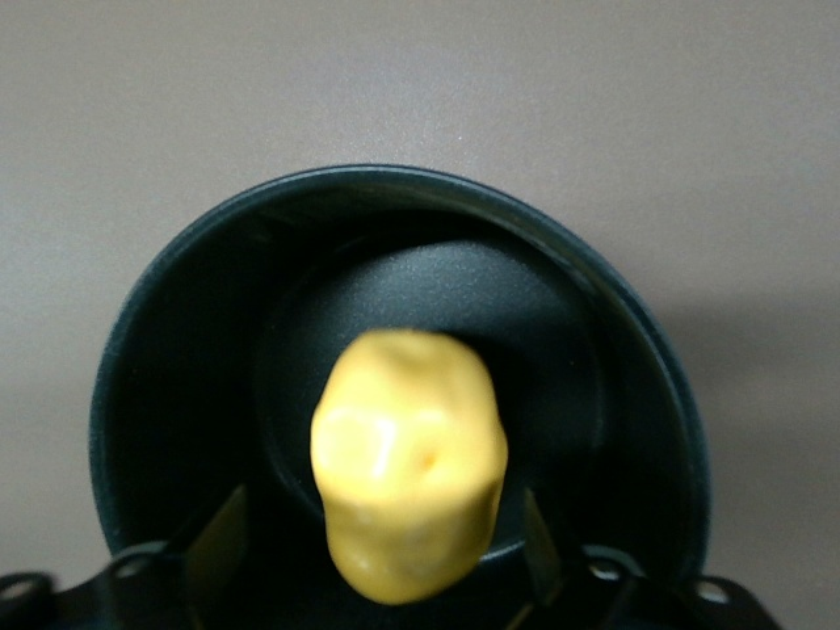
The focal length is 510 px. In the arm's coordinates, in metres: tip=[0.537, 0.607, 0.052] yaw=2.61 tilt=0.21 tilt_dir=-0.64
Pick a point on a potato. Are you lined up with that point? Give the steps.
Potato: at (408, 458)
Going straight down, the gripper lands at: (389, 501)
Error right in the picture ≈ 0.012 m
Error up in the picture ≈ 0.022 m
Picture right, in the arm's axes = (cos(yaw), sin(yaw)) = (cos(2.61), sin(2.61)) = (-0.862, 0.507)
Picture up, in the arm's axes = (-sin(yaw), cos(yaw)) = (-0.507, -0.862)
Move = error right × picture right + error up × picture up = 0.012 × (-0.862, 0.507) + 0.022 × (-0.507, -0.862) = (-0.021, -0.013) m
Goal = tip + move = (0.537, 0.607) + (-0.021, -0.013) = (0.516, 0.594) m
Distance to move = √((-0.021)² + (-0.013)²) = 0.025 m
Lined up (within 0.02 m)? 0.025 ≥ 0.02, so no
